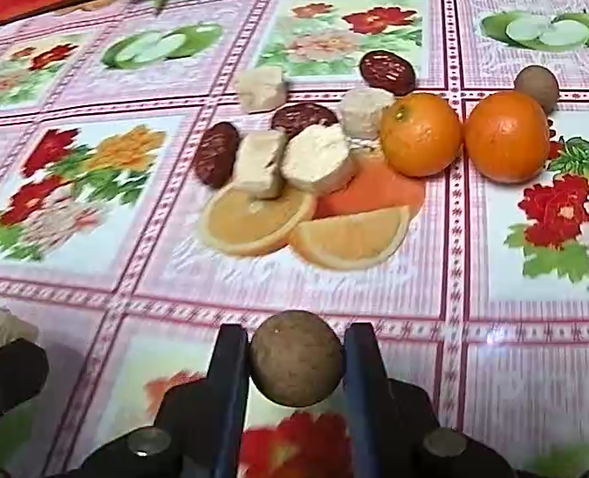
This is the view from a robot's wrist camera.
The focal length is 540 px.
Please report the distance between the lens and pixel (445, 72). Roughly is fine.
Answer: The z-distance from the camera to pixel (445, 72) is 22cm.
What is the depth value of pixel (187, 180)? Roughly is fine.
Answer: Looking through the camera, pixel (187, 180) is about 21cm away.
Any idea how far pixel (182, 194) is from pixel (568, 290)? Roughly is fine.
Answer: The vector from pixel (182, 194) to pixel (568, 290) has a length of 14cm.
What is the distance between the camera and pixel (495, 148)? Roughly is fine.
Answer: The camera is separated from pixel (495, 148) by 16cm.
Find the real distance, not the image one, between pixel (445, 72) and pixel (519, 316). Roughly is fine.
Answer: The real-world distance between pixel (445, 72) and pixel (519, 316) is approximately 12cm.
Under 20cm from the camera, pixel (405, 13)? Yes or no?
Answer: no
